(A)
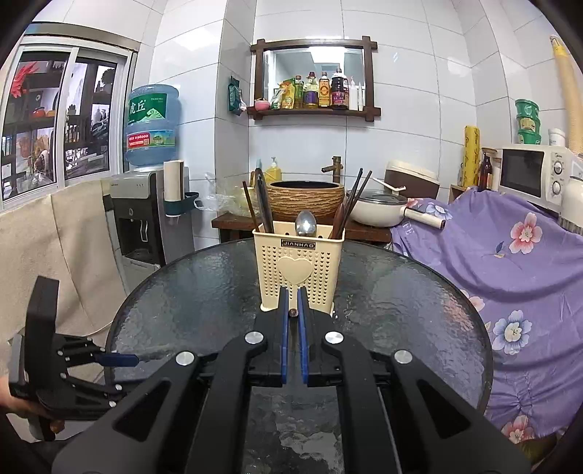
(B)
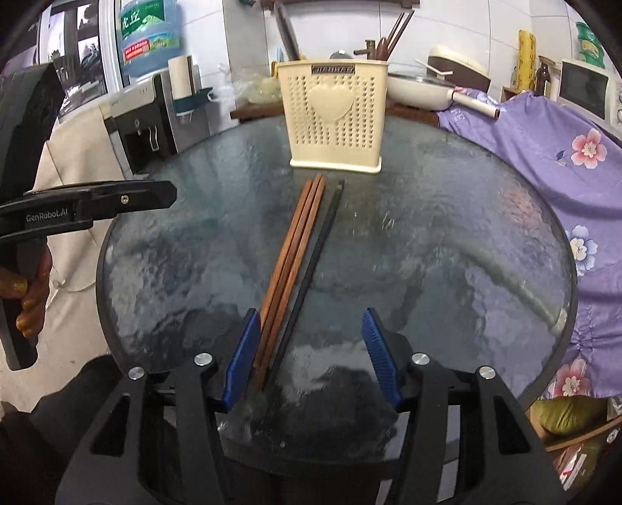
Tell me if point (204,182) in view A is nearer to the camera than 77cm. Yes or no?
No

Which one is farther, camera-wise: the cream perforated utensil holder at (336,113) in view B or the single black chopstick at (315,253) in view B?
The cream perforated utensil holder

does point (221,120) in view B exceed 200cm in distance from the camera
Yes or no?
No

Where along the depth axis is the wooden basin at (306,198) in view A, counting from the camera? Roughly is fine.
92cm

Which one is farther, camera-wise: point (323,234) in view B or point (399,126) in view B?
Point (399,126) in view B

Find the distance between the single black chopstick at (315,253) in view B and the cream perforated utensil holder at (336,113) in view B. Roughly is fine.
19cm

